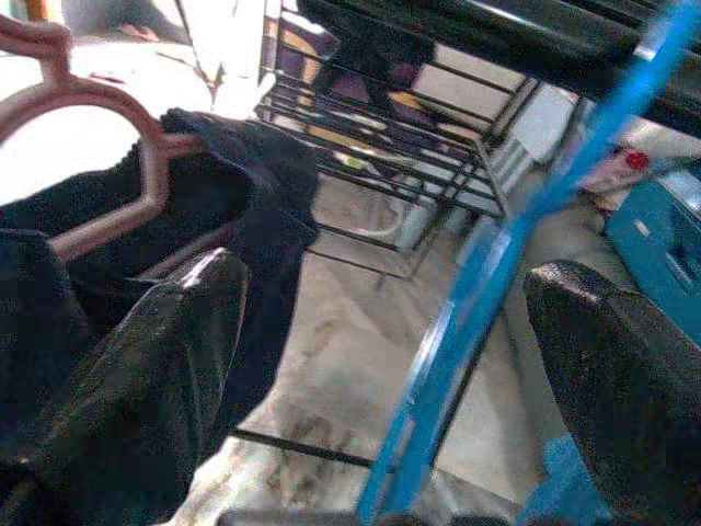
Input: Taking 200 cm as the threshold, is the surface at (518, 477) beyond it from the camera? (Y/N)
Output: N
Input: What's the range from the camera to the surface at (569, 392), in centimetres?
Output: Looks like 9 cm.
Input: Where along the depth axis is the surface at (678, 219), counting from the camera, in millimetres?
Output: It's roughly 884 mm from the lens.
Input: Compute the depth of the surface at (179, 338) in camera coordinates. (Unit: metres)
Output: It's about 0.07 m away.
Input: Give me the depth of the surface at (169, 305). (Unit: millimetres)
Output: About 72 mm from the camera.
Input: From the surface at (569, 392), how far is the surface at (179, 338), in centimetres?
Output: Just about 7 cm.
